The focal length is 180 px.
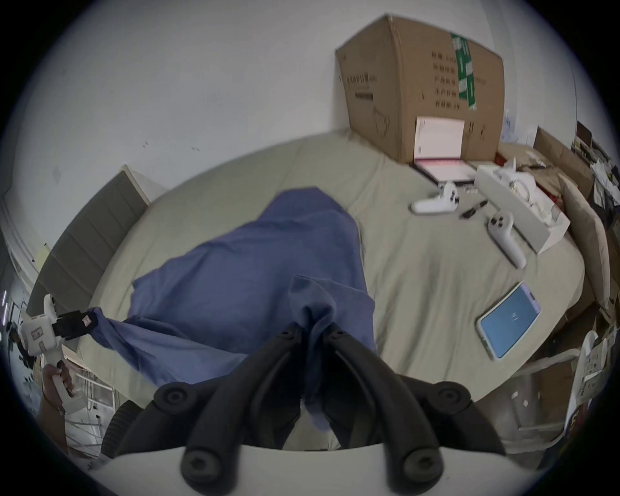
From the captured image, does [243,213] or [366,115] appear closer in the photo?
[243,213]

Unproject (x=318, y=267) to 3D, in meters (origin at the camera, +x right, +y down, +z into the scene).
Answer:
(0.013, 0.030, 0.278)

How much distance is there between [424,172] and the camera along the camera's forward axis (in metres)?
0.44

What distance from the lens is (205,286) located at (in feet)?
1.03

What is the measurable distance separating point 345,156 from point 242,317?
601 millimetres

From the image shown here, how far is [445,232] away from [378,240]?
142mm

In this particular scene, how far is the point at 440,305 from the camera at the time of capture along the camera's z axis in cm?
21.3

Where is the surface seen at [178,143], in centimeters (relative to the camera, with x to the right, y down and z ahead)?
(-81.2, -64.3, 81.8)

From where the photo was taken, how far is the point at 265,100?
0.76 metres

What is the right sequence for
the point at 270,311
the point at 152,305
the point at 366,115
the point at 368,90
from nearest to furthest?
the point at 270,311, the point at 152,305, the point at 368,90, the point at 366,115

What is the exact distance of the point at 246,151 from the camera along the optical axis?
95.3cm

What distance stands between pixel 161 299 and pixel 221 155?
94.5 cm

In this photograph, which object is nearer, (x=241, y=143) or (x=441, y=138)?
(x=441, y=138)

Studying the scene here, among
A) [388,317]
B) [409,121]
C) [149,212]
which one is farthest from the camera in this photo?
[149,212]

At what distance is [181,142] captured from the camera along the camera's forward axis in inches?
32.22

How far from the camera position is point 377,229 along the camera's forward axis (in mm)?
336

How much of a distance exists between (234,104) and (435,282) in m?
1.15

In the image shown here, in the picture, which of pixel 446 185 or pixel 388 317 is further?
pixel 446 185

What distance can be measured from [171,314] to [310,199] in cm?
38.9

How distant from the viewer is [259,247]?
1.135 feet

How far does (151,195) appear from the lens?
100.1 cm

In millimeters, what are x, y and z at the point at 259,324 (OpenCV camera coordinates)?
(-70, 107, 236)
